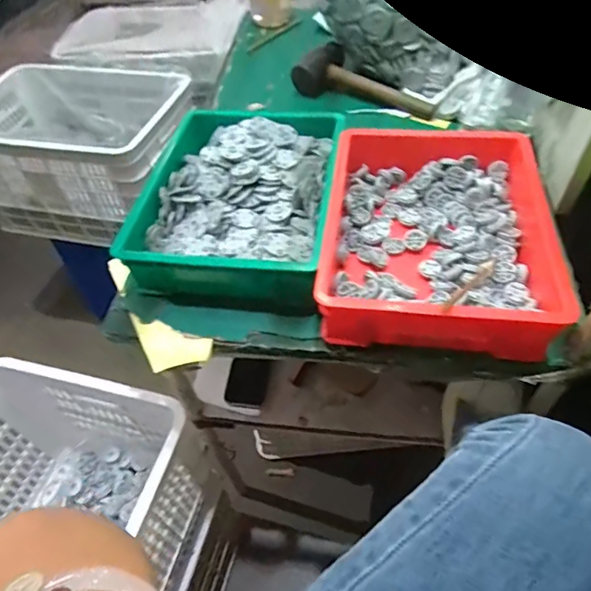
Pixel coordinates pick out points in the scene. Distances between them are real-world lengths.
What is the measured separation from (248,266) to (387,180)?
1.046 ft

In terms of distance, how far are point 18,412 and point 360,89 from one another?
0.99 meters

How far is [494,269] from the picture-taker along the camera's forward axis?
2.059 ft

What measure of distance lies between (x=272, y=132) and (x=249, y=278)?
312 millimetres

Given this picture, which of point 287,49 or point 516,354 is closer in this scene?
point 516,354

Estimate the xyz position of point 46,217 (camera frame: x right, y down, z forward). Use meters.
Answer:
(-0.827, -0.259, 1.535)

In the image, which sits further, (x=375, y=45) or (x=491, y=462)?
(x=375, y=45)

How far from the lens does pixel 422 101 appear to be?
0.98m

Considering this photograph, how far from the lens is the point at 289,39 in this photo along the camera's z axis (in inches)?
51.10

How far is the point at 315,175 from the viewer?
0.72m

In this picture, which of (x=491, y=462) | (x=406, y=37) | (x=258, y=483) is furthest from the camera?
(x=258, y=483)

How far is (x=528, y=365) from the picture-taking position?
1.829 feet

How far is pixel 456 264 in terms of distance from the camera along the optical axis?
2.102 feet

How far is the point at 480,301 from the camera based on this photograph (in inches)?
23.53

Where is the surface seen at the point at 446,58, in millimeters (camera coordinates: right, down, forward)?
(319, -501, 980)

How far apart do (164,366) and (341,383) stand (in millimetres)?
407

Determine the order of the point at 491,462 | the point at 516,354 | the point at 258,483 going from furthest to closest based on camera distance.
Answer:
1. the point at 258,483
2. the point at 516,354
3. the point at 491,462

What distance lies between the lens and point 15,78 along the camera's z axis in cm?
176.4

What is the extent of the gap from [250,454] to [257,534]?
8.34 inches

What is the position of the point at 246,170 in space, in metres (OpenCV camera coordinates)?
(-0.078, -0.201, 0.746)

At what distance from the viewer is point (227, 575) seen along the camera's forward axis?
120.8 cm

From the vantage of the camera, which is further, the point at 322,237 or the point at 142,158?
the point at 142,158

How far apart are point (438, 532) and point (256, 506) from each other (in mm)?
1169
